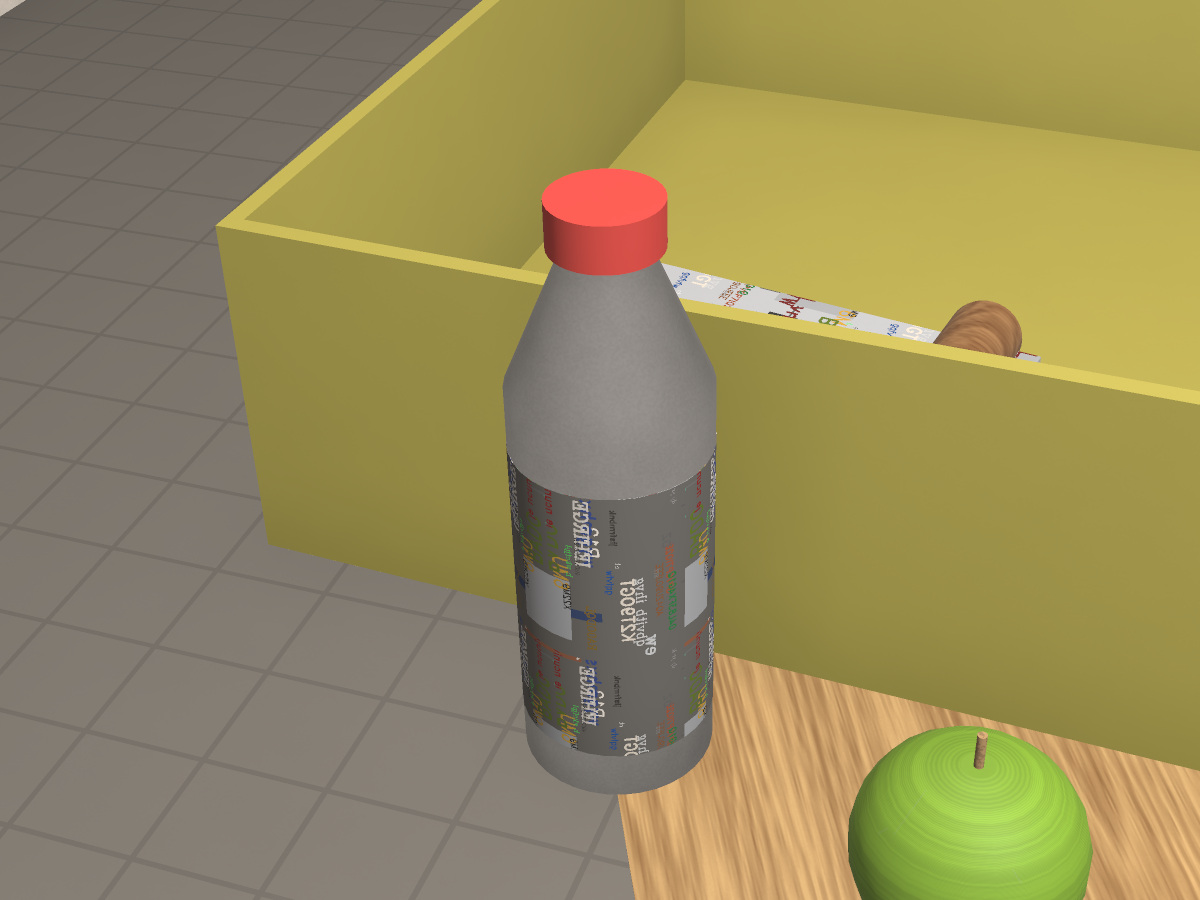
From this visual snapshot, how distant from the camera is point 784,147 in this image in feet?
2.75

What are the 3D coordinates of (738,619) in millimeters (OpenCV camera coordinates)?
(42, 51, 548)

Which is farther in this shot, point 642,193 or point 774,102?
point 774,102

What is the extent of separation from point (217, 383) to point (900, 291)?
27.0 cm

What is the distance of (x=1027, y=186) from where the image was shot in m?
0.80

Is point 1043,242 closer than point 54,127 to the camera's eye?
Yes

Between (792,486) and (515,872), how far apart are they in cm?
13.1

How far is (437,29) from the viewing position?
97.2 cm

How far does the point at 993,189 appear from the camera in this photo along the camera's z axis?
2.620ft

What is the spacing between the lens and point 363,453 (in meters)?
0.57

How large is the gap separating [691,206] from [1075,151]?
181mm

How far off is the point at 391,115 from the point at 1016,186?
0.31 metres

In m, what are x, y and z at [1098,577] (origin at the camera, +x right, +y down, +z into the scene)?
(0.134, 0.034, 0.490)

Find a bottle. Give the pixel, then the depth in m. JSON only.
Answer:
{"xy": [612, 496], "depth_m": 0.452}

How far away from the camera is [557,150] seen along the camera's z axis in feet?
2.51

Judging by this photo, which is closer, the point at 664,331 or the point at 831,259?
the point at 664,331

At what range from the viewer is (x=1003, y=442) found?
1.568 feet

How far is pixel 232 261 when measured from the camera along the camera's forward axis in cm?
54.6
